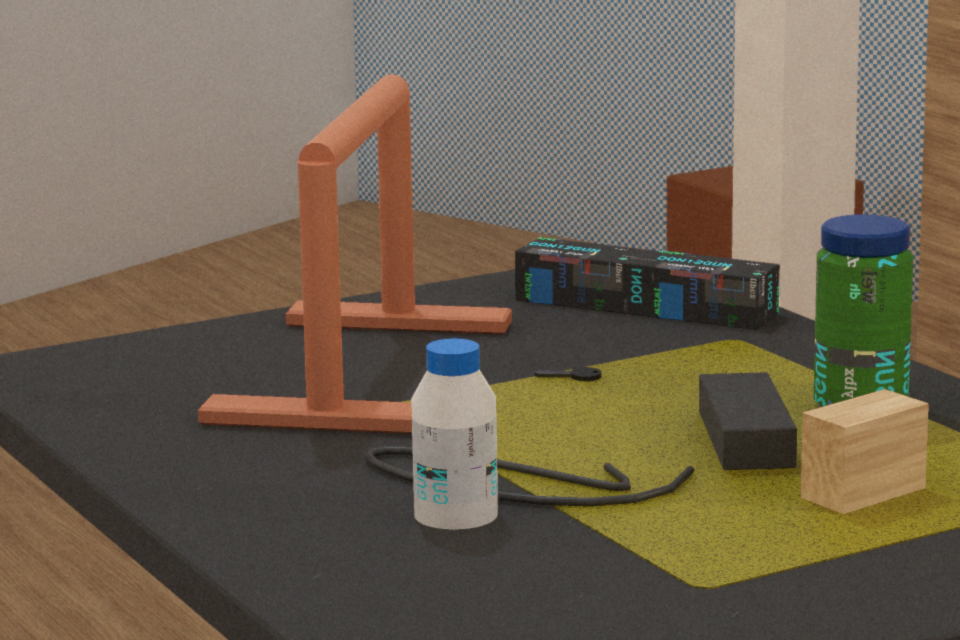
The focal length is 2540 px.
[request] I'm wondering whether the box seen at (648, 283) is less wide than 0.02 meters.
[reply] No
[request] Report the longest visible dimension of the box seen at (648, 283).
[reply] ~0.20 meters
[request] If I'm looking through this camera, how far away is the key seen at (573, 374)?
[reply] ~1.70 meters
